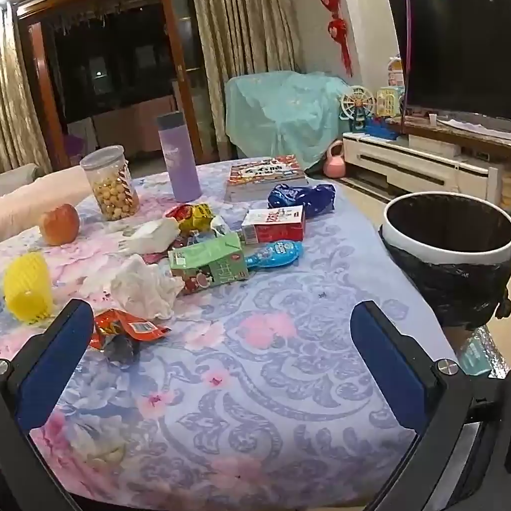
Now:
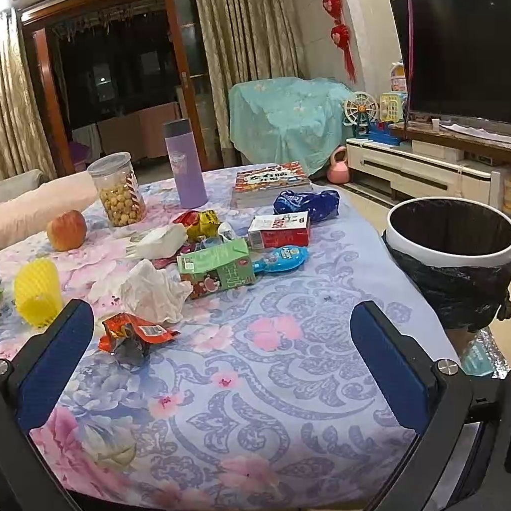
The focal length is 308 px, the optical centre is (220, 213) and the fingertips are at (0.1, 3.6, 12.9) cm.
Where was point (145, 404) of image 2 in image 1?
[134, 403]
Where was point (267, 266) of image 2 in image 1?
[261, 261]
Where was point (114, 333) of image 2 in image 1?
[103, 330]
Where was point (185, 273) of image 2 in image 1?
[176, 268]
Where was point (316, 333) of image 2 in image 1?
[310, 330]
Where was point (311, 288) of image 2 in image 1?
[305, 284]
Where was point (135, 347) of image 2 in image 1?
[125, 345]
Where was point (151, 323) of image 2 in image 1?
[142, 320]
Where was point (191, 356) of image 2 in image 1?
[182, 354]
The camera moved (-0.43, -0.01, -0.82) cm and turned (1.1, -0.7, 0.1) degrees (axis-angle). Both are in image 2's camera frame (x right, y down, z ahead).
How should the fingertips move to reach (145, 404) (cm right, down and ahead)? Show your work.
In image 1: (134, 403)
Lens distortion: too large to triangulate
Estimated depth ≈ 22.1 cm
Right of the camera ≈ -6.4 cm
Down from the camera ≈ 16.4 cm
Offset = (right, down, depth) − fingertips = (-6.4, 16.4, 22.1) − (0.1, 3.6, 12.9) = (-6.5, 12.8, 9.2) cm
Between the fingers? no
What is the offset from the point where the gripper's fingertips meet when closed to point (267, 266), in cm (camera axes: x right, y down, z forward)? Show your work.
In image 1: (261, 261)
Lens distortion: small
Without the rotation = (261, 261) rotated by (-1.1, 0.7, -0.1) degrees = (265, 267)
Disparity in x = 265 − 267 = -2 px, too small to triangulate
Estimated depth ≈ 37.5 cm
Right of the camera ≈ 5.9 cm
Down from the camera ≈ 6.6 cm
Offset = (right, down, depth) − fingertips = (5.9, 6.6, 37.5) − (0.1, 3.6, 12.9) = (5.8, 3.0, 24.6) cm
Between the fingers? no
